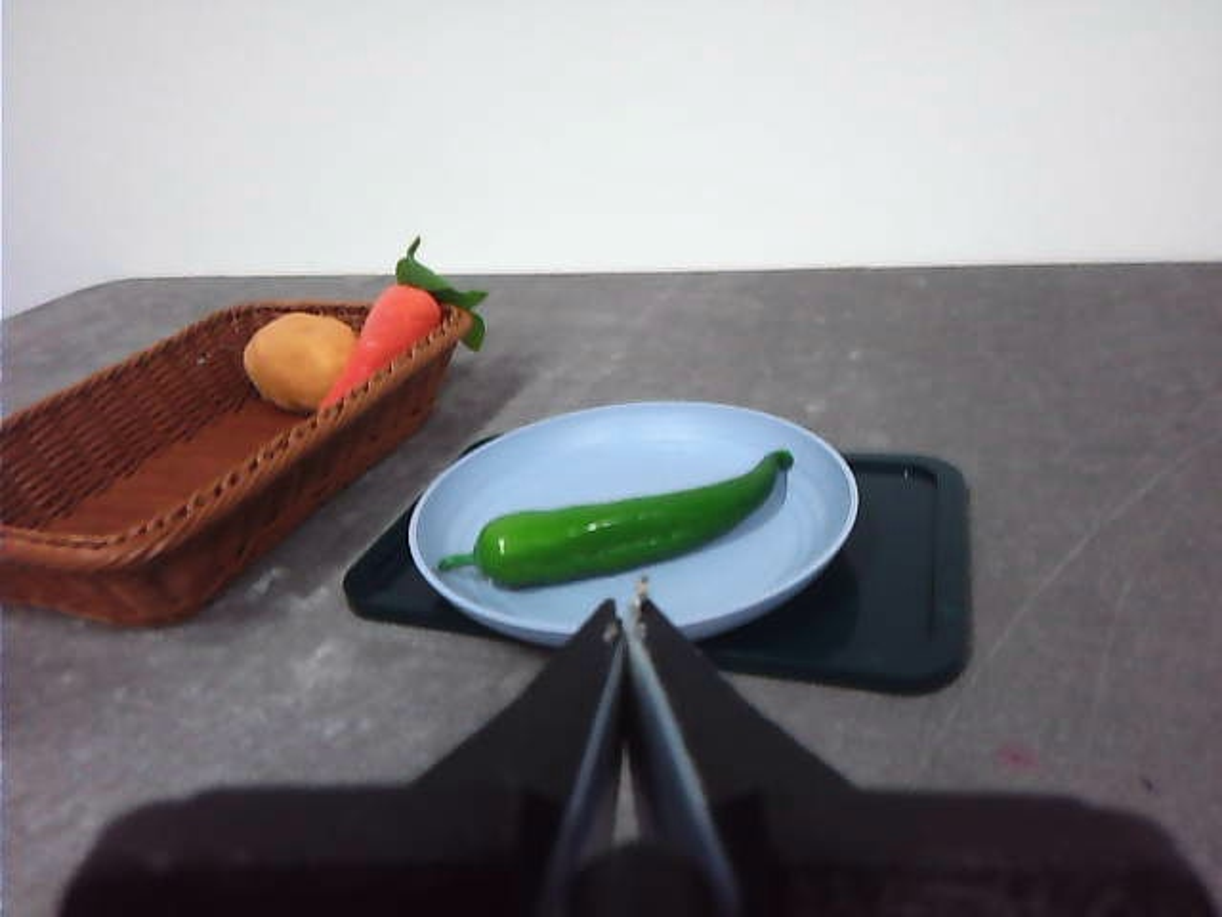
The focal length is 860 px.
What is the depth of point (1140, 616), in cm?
32.8
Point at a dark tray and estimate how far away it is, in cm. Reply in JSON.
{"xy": [881, 621], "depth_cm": 33.5}
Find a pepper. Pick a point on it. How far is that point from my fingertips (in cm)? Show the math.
Where the fingertips would meet: pixel (625, 622), depth ≈ 13.4 cm
Pepper: pixel (592, 539), depth ≈ 36.3 cm
Forward = object depth − fingertip depth = 36.3 − 13.4 = 22.9 cm
Right of the fingertips ≈ -1.4 cm
Down from the fingertips ≈ 1.0 cm
Straight-line distance = √(forward² + right² + down²) = √(22.9² + (-1.4)² + 1.0²) = 23.0 cm
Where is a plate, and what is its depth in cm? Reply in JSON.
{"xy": [652, 447], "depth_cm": 46.8}
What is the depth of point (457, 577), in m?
0.370
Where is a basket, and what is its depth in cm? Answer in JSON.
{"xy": [155, 476], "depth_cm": 49.5}
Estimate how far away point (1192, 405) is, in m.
0.463
